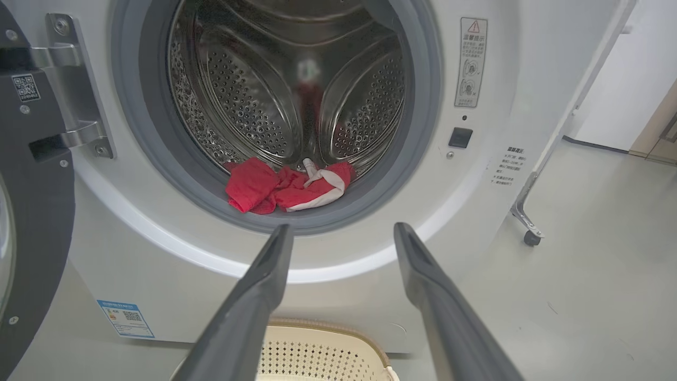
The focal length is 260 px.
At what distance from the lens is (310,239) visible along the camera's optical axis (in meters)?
0.353

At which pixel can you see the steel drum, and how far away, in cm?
(249, 105), 54.0 cm

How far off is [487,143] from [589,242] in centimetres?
117.7

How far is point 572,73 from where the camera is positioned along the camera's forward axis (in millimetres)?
229

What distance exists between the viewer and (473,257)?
355 millimetres

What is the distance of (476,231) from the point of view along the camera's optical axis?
1.077 ft

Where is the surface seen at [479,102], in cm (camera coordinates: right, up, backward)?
(14.3, 8.6, -25.8)

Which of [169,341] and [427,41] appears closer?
[427,41]

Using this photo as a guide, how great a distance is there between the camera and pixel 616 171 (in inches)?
74.66

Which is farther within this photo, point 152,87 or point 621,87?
point 621,87

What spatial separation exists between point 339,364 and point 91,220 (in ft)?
1.342

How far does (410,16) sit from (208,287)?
1.356ft

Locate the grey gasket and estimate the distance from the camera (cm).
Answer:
(146, 145), 26.9 cm

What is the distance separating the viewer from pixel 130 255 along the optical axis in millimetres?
330

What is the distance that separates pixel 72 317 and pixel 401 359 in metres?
0.649

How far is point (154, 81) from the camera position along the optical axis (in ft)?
0.854

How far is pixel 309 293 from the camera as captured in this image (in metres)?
0.381

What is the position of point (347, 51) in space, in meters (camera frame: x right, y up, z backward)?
(0.017, 0.252, -0.470)

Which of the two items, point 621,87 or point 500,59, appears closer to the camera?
point 500,59
